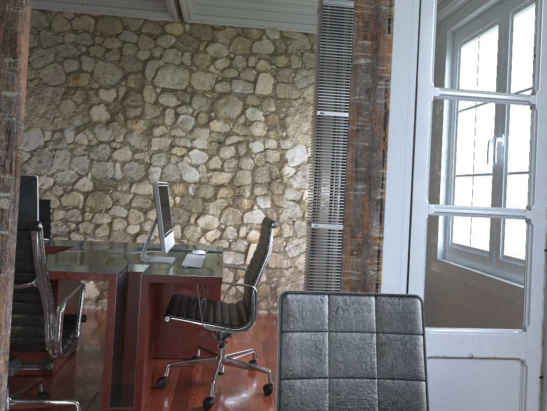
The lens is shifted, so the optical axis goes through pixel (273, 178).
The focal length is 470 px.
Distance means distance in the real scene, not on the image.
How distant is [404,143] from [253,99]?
3.07m

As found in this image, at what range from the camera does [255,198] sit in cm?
462

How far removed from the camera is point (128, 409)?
2.44 meters

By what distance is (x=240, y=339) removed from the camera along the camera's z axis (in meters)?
3.78

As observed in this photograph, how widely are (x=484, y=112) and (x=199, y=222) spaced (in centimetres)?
323

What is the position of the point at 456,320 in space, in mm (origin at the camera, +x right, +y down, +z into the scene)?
(677, 520, 1745)

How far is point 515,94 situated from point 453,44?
31 cm

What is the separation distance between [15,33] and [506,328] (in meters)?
2.08

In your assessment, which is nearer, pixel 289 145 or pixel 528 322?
pixel 528 322

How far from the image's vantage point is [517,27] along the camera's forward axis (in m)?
1.79

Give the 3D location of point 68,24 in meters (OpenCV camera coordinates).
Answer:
(-1.94, -1.46, 4.47)

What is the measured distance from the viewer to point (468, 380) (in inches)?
68.9

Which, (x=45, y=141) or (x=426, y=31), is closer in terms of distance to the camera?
(x=426, y=31)

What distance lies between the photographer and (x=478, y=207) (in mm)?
1762

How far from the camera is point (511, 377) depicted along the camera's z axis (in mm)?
1767

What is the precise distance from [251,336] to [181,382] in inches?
41.2

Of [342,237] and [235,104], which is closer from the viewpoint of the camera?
[342,237]

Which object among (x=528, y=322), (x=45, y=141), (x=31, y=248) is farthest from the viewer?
(x=45, y=141)

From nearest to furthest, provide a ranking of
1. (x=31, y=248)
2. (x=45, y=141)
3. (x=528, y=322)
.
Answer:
(x=528, y=322) → (x=31, y=248) → (x=45, y=141)

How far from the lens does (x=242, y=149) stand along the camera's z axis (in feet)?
15.2

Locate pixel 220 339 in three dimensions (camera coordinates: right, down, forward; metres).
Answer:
(-0.30, 0.92, 2.73)

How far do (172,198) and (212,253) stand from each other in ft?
4.43

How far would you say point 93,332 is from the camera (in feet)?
12.4
